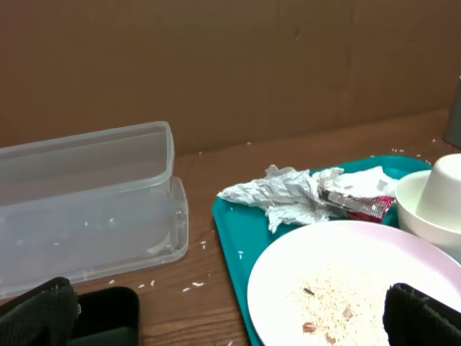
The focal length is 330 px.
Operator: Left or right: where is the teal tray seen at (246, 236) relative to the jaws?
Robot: I'm going with right.
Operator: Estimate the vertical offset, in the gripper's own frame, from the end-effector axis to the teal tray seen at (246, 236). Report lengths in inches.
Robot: Move 6.0 in down.
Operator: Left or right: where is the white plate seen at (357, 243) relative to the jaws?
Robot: I'm going with right.
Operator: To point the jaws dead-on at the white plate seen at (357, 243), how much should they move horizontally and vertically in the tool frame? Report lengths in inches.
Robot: It's 5.0 in right and 5.1 in down.
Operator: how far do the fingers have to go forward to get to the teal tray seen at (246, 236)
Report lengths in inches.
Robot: 9.5 in more.
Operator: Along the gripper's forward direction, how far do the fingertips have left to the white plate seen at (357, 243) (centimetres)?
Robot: Roughly 19.6 cm.
